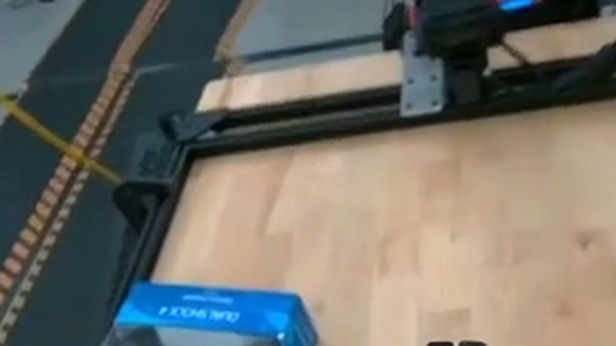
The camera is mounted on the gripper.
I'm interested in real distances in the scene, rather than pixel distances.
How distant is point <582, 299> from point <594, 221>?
10.0 centimeters.
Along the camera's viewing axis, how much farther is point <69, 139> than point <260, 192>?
204.5 centimeters.
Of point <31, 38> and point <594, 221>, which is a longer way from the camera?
Point <31, 38>.
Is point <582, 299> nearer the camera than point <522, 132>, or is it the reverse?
Point <582, 299>.
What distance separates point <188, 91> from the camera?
289.1 centimeters.
